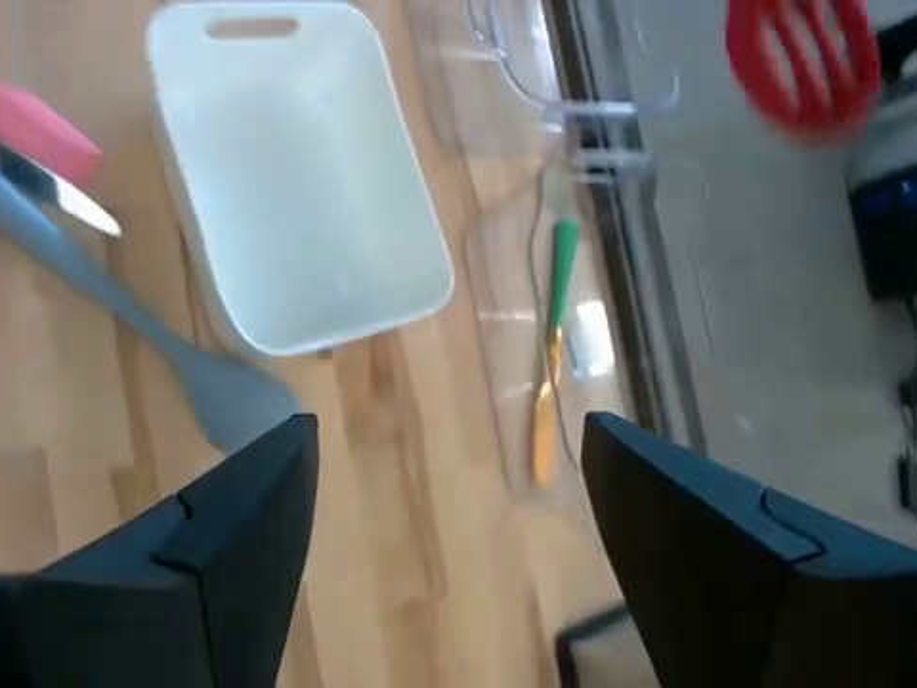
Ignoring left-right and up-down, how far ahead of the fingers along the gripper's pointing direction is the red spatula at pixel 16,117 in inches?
10.8
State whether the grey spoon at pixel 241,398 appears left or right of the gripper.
left
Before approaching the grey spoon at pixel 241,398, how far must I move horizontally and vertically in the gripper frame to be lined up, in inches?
left: 4.5, down: 4.6
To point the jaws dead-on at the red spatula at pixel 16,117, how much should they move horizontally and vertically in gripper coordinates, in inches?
left: 9.2, up: 2.0
